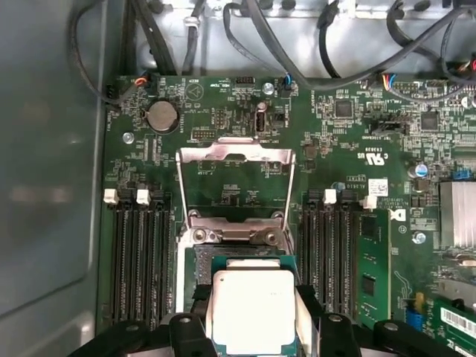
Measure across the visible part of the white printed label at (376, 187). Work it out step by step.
Real size: about 1.3 cm
Edge pixels: (368, 187), (387, 187)
Size in the image = 387 - 368 = 19 px
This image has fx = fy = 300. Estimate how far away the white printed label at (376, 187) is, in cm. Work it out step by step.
Depth = focal length * real size / size in the image = 300 * 1.3 / 19 = 20.5 cm
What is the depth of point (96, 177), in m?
0.193
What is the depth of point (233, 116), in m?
0.201
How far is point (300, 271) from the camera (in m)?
0.190
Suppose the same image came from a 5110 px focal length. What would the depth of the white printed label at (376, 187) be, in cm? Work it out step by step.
Depth = focal length * real size / size in the image = 5110 * 1.3 / 19 = 349.6 cm
